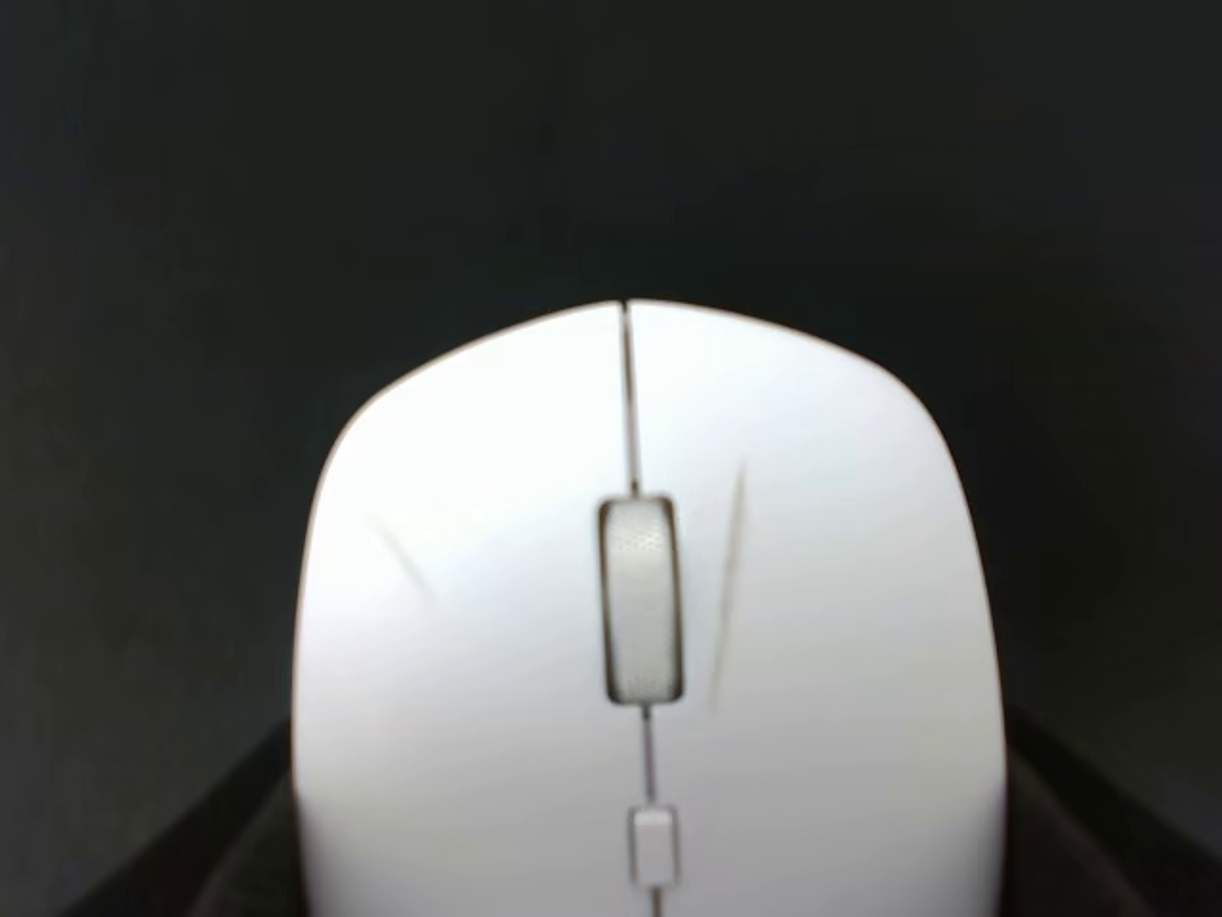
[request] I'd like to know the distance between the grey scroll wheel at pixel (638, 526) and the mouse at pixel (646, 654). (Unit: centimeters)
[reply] 1.1 cm.
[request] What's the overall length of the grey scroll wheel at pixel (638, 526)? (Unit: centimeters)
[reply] 1.8 cm.
